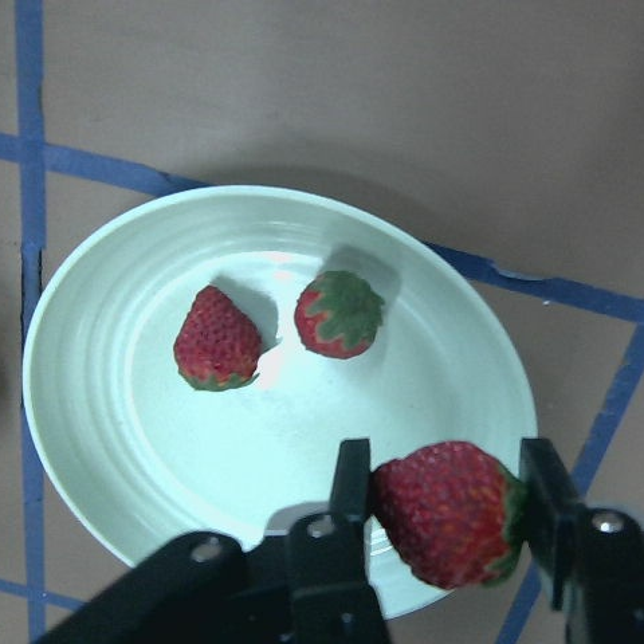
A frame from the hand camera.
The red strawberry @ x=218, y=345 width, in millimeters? 33 mm
